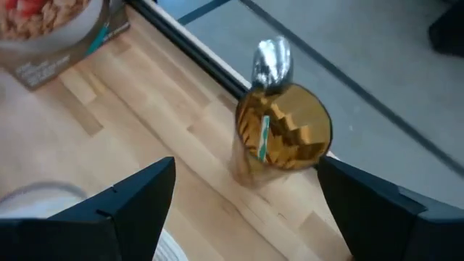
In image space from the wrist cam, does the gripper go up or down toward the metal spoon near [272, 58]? It has to go up to point at the metal spoon near [272, 58].
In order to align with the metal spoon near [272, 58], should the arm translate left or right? right
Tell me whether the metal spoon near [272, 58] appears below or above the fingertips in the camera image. The metal spoon near [272, 58] appears above the fingertips in the camera image.
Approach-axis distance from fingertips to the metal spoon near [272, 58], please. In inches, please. Looks like 5.2 in.
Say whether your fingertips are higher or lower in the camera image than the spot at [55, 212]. In the camera image, the fingertips appear higher than the spot at [55, 212].
